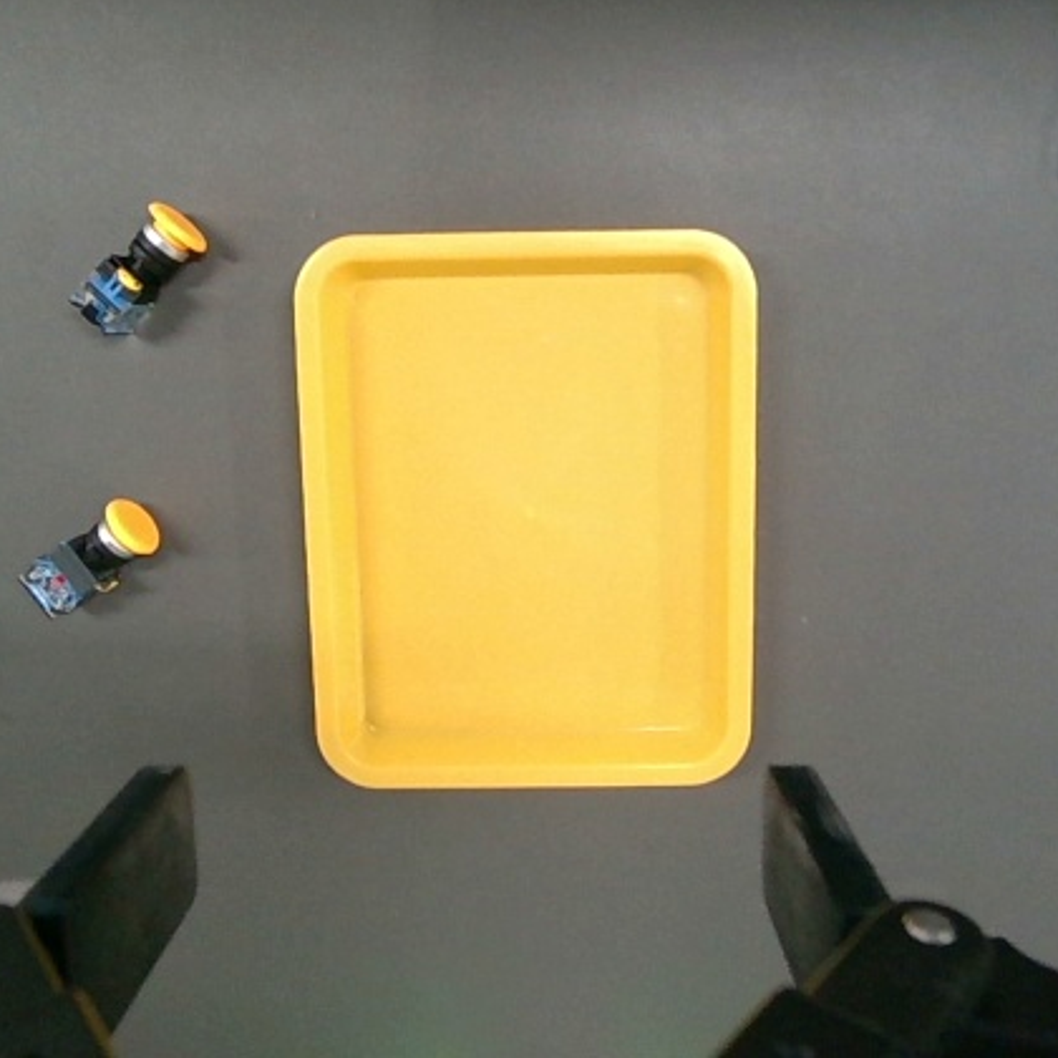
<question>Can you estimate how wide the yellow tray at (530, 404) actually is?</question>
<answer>26.9 centimeters.</answer>
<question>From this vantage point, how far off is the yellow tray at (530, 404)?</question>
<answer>59.4 centimeters.</answer>
